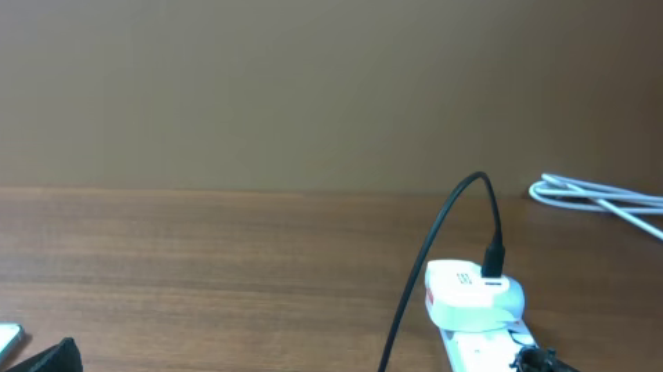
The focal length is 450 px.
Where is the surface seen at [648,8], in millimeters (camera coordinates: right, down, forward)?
(380, -213, 575)

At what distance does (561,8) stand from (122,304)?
1.951ft

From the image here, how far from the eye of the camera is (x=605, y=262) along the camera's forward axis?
1.655ft

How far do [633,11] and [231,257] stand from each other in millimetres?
561

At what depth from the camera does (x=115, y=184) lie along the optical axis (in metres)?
0.631

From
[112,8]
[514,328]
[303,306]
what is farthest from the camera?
[112,8]

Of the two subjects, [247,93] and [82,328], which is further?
[247,93]

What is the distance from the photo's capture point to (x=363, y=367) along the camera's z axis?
0.340m

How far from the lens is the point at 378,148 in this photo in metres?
0.630

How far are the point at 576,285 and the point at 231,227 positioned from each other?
37.5 centimetres

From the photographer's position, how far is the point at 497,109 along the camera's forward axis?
61.6 centimetres

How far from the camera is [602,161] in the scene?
2.144ft

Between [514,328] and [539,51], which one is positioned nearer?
[514,328]

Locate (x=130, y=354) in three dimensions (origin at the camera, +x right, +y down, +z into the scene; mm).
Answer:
(-158, 133, 336)

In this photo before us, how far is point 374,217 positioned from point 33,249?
0.398 meters

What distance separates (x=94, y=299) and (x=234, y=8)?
36.9 cm

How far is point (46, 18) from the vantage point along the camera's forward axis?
538 millimetres

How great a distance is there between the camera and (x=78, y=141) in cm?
60.3

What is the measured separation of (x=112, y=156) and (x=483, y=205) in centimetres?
52.0

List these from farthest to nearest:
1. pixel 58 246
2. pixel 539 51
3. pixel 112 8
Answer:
pixel 539 51 > pixel 112 8 > pixel 58 246

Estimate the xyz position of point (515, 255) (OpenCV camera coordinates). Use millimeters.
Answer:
(202, 77, 508)

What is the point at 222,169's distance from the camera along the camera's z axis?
24.77 inches

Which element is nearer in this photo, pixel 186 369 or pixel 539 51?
pixel 186 369
